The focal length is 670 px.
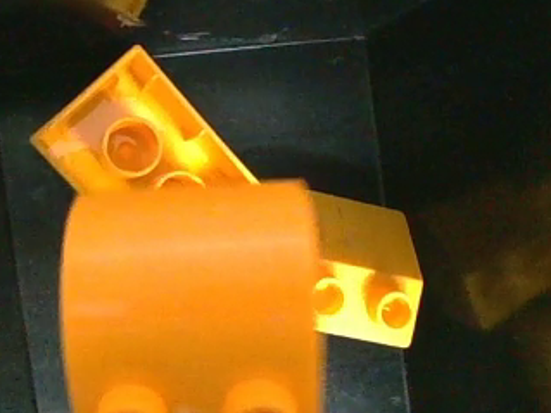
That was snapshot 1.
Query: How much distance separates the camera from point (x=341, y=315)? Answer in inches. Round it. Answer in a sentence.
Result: The depth is 6 in.
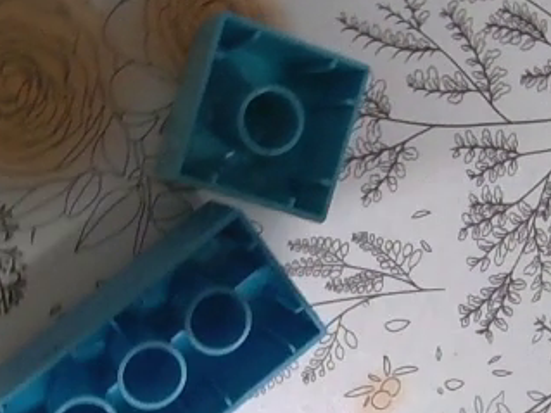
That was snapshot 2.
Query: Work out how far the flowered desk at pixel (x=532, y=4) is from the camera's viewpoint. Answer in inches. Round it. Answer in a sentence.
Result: It's roughly 7 in from the lens.
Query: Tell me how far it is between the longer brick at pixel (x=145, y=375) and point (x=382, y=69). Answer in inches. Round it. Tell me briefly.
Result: About 3 in apart.
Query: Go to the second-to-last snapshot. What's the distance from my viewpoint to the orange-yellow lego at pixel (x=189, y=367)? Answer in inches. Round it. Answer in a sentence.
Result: It's 3 in away.
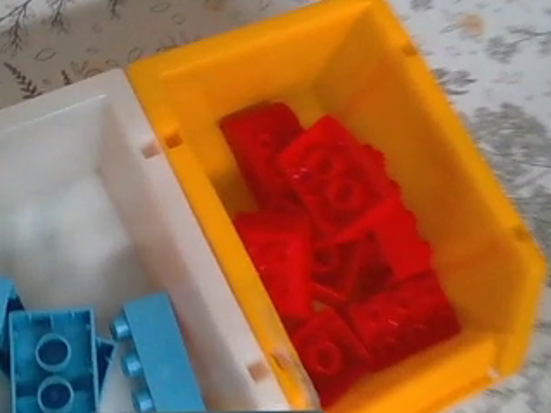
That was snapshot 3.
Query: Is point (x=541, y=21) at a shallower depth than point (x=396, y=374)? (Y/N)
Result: N
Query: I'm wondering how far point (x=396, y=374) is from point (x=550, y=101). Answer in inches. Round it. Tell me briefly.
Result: About 8 in apart.
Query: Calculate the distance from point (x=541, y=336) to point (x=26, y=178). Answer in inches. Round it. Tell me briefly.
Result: roughly 10 in
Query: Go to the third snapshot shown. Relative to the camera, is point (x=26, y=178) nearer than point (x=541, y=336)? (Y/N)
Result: Y
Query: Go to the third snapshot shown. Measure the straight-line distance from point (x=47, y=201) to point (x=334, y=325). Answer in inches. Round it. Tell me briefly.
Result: ~6 in
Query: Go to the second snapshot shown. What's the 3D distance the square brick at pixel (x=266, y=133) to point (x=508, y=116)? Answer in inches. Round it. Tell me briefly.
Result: 3 in
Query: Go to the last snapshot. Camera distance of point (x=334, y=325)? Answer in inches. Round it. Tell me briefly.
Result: 12 in from the camera.
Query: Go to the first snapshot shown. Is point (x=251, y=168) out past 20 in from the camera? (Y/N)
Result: N
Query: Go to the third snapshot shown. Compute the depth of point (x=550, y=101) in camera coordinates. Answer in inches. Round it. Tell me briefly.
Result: 16 in or so.
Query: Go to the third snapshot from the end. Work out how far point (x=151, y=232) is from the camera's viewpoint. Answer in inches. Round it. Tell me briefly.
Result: Roughly 3 in from the viewpoint.
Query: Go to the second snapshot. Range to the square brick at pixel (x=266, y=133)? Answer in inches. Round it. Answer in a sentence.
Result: That's 5 in.
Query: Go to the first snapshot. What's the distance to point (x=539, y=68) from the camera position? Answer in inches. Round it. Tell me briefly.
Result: 5 in, roughly.
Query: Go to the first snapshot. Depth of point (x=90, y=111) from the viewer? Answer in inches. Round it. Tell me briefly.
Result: Roughly 6 in from the viewpoint.
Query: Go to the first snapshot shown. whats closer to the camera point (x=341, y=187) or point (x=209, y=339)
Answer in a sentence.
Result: Point (x=209, y=339) is nearer.
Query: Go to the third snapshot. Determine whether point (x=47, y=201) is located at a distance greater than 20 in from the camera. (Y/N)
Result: N
